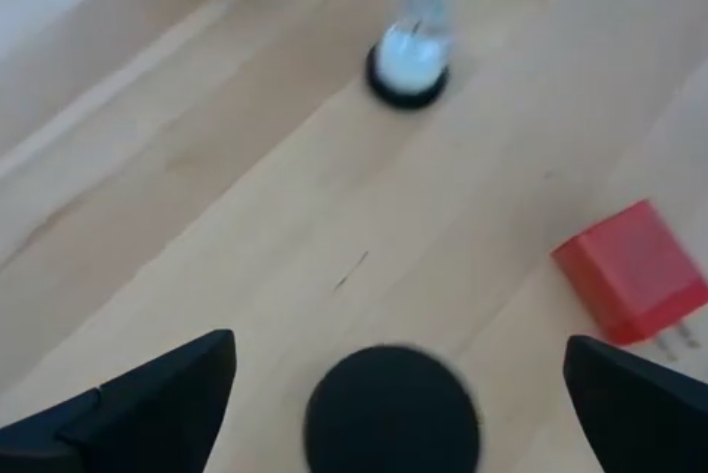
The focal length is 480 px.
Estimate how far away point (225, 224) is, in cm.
23.6
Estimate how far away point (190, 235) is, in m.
0.23
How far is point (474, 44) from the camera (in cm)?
27.6
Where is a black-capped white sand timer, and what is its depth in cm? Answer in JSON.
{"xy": [405, 64], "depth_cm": 24.3}
